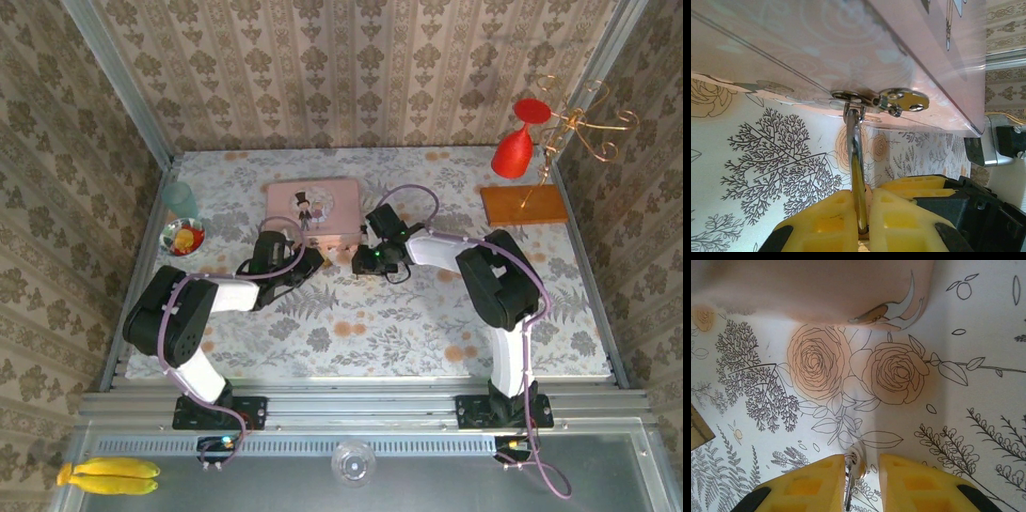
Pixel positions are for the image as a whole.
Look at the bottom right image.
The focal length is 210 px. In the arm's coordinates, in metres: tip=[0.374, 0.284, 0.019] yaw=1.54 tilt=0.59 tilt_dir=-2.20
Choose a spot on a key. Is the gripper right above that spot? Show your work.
Key: at (851, 470)
Going straight down, the gripper lands at: (867, 459)
Offset right in the image ≈ -0.009 m
Offset up in the image ≈ -0.008 m
Image right, in the arm's axes = (cos(yaw), sin(yaw)) = (cos(1.54), sin(1.54)) = (0.031, 1.000)
Image up, in the arm's axes = (-sin(yaw), cos(yaw)) = (-1.000, 0.031)
Move = offset right × image right + offset up × image up = -0.009 × (0.031, 1.000) + (-0.008) × (-1.000, 0.031) = (0.008, -0.009) m
Goal = tip + move = (0.374, 0.284) + (0.008, -0.009) = (0.382, 0.275) m
Distance to move = √(0.008² + (-0.009)²) = 0.012 m
Lined up (within 0.02 m)? 0.012 < 0.02, so yes
